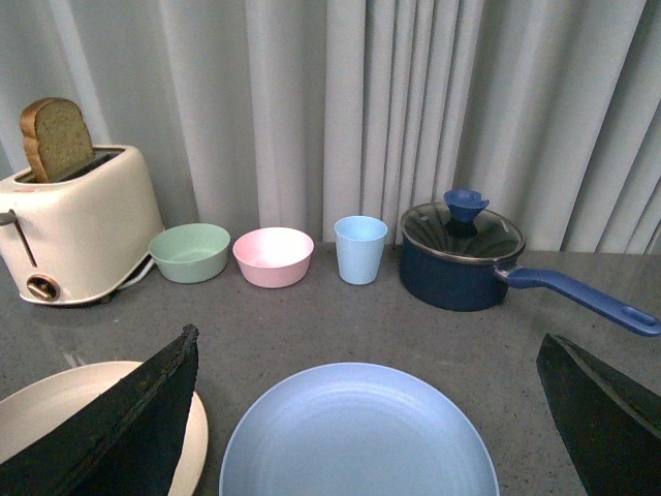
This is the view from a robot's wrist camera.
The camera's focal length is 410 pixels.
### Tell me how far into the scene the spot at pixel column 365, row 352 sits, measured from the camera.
approximately 48.5 centimetres

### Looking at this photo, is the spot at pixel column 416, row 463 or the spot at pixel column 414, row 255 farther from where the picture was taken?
the spot at pixel column 414, row 255

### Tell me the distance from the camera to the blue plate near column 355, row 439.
approximately 38.0 centimetres

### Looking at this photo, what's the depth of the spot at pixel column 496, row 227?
approximately 57.5 centimetres

